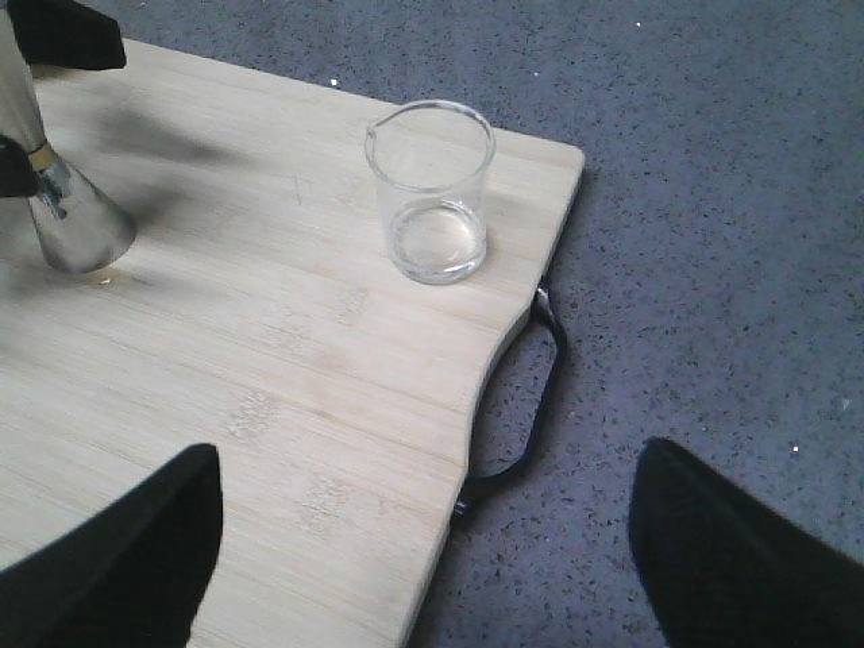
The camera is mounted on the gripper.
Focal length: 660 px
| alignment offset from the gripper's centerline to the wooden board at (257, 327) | 2.9 in to the left, 1.2 in down. |
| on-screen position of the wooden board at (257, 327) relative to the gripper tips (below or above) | Above. |
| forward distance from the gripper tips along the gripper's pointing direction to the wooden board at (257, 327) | 6.1 in. |
